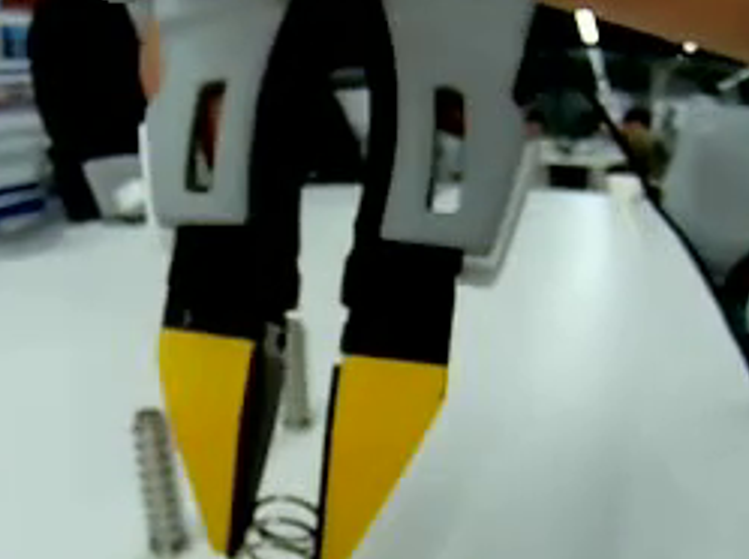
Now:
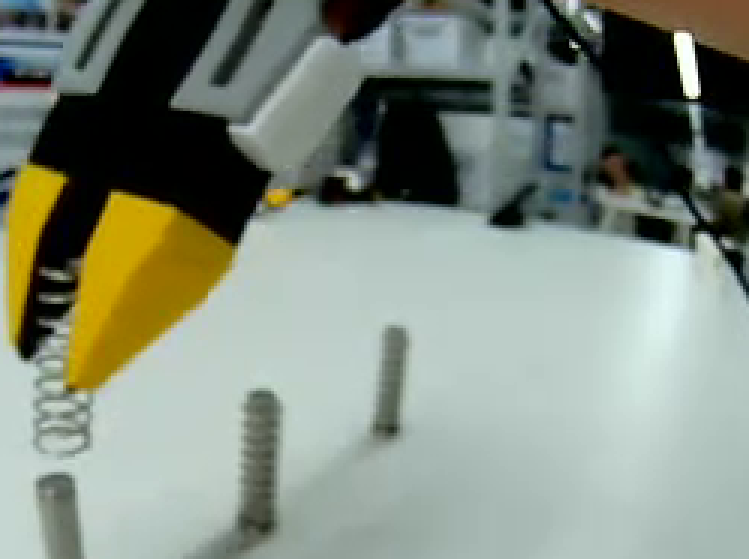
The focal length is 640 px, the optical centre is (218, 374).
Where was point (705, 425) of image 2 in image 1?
[634, 368]
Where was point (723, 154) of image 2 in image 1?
[628, 94]
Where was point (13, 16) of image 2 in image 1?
out of view
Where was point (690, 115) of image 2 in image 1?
[591, 60]
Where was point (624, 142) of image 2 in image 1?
[529, 95]
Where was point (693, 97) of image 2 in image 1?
[592, 42]
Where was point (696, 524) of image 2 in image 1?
[635, 475]
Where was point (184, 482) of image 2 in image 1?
[96, 509]
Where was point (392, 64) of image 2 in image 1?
hidden
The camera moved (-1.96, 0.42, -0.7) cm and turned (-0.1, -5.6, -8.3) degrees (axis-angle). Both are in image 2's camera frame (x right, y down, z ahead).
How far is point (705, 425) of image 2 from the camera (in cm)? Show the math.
Match in image 1: (634, 368)
Lens distortion: too large to triangulate
Estimated depth ~ 33.8 cm
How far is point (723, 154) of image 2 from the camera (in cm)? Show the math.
Match in image 1: (628, 94)
Lens distortion: too large to triangulate
Estimated depth ~ 306.2 cm
